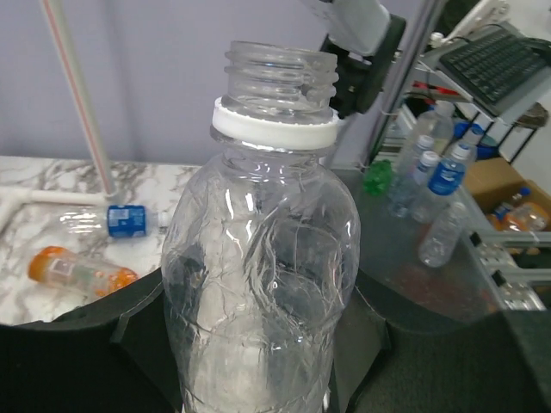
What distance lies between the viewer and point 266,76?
6.7 cm

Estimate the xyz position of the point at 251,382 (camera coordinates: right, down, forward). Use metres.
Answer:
(-0.007, 0.042, 0.082)

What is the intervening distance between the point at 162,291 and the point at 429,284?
2.404ft

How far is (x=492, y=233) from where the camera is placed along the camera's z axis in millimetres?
822

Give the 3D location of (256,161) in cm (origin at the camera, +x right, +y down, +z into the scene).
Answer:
(-0.5, -1.1, 7.8)

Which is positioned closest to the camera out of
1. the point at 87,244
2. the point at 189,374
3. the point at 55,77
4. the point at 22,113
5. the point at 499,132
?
the point at 189,374

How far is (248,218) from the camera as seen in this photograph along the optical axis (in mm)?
76

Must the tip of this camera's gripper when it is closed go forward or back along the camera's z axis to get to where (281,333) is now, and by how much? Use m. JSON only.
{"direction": "back", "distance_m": 0.069}

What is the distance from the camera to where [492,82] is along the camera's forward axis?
60.3 cm

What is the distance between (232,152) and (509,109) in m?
0.663

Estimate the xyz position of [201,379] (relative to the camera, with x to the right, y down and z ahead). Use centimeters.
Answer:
(-2.0, 4.3, 8.6)

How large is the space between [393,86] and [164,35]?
509 millimetres

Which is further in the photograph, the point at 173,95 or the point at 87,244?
the point at 173,95

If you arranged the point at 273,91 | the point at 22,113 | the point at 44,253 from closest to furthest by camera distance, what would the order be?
the point at 273,91 → the point at 44,253 → the point at 22,113

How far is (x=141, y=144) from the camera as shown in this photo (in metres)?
0.858

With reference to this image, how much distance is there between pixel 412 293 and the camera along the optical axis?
0.697 metres

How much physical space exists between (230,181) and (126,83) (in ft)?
2.555

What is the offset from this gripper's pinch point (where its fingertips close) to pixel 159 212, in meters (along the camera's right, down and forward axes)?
(-0.253, -0.014, 0.588)

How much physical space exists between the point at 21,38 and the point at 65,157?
0.294 m

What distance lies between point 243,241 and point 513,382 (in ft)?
0.175

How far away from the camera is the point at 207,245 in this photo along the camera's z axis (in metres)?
0.078

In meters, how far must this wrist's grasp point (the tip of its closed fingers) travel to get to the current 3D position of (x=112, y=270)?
0.509

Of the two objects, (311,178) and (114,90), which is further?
(114,90)

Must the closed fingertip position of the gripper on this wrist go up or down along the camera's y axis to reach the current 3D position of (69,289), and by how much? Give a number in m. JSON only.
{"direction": "down", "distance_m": 0.116}

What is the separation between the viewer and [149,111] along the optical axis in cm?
79.2

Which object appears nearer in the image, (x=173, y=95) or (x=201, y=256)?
(x=201, y=256)

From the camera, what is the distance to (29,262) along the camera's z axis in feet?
2.028
